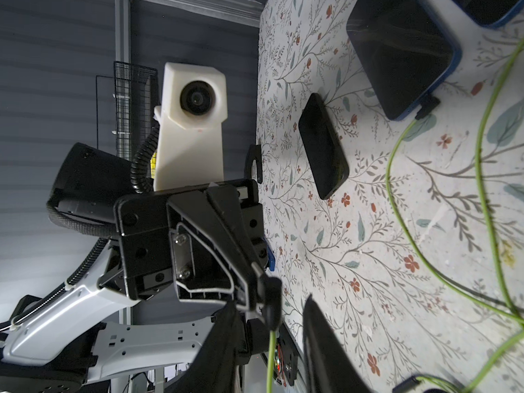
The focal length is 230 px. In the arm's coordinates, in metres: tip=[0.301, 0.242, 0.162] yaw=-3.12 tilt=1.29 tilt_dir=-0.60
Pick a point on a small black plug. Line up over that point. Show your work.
Small black plug: at (267, 295)
Spot straight below the gripper: (503, 283)
Offset right in the image ~ 0.003 m
Offset up in the image ~ 0.008 m, after correcting for the viewing angle (in raw pixels, the point is below the landing spot)
Image right, in the arm's axes = (cos(yaw), sin(yaw)) = (cos(-3.12), sin(-3.12)) = (-1.000, -0.022)
Image up, in the arm's axes = (-sin(yaw), cos(yaw)) = (0.022, -1.000)
Move = offset right * image right + offset up * image up = 0.003 * (-1.000, -0.022) + 0.008 * (0.022, -1.000) = (-0.003, -0.008) m
New position = tip + move = (0.301, 0.242) + (-0.003, -0.008) = (0.298, 0.234) m
Length of the move = sqrt((-0.003)**2 + (-0.008)**2) = 0.009 m
Lined up before moving (within 0.02 m)? 0.009 < 0.02, so yes
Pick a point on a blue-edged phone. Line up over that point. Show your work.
Blue-edged phone: at (403, 51)
Spot straight below the gripper: (503, 283)
Offset right in the image ~ -0.049 m
Offset up in the image ~ 0.177 m
Image right, in the arm's axes = (cos(yaw), sin(yaw)) = (cos(-3.12), sin(-3.12)) = (-1.000, -0.022)
Image up, in the arm's axes = (-sin(yaw), cos(yaw)) = (0.022, -1.000)
Move = offset right * image right + offset up * image up = -0.049 * (-1.000, -0.022) + 0.177 * (0.022, -1.000) = (0.053, -0.176) m
New position = tip + move = (0.301, 0.242) + (0.053, -0.176) = (0.354, 0.066) m
Length of the move = sqrt(0.053**2 + (-0.176)**2) = 0.184 m
Lined up before moving (within 0.02 m)? 0.184 >= 0.02, so no
